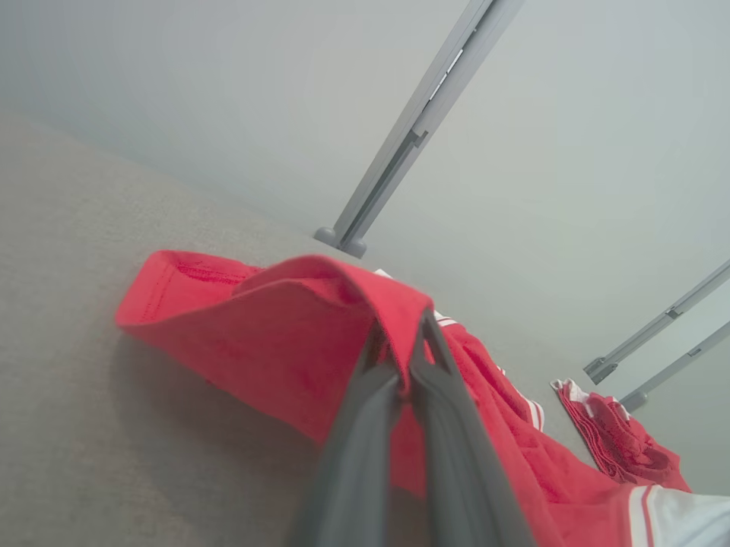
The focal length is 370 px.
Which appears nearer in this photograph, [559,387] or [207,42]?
[559,387]

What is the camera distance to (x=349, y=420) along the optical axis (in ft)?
0.228

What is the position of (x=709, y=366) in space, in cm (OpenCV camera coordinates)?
(100.3, 27.7, 97.3)

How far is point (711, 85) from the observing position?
2.063 feet

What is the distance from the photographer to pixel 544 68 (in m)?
0.602

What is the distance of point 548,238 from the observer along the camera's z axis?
2.702ft

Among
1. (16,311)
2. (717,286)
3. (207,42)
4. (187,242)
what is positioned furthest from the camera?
(717,286)

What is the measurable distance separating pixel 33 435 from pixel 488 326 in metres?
0.489

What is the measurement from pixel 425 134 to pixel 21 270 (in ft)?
1.905

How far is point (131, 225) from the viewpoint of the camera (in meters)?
0.310

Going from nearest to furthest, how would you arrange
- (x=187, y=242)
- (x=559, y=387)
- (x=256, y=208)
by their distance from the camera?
(x=187, y=242), (x=559, y=387), (x=256, y=208)

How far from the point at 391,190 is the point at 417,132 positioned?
0.394ft

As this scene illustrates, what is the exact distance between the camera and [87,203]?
305 mm

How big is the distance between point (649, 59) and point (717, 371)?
0.914 meters

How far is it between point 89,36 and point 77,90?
80mm

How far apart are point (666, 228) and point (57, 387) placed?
1.107 metres

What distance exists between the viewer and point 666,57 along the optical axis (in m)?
0.595

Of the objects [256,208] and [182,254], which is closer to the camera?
[182,254]

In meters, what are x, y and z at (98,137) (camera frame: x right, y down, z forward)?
(-0.408, -0.210, 0.604)

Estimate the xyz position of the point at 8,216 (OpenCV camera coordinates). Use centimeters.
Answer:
(-23.1, -3.7, 25.9)

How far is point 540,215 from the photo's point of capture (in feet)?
2.570

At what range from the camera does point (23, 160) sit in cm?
30.7

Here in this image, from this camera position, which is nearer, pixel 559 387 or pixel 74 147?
pixel 74 147
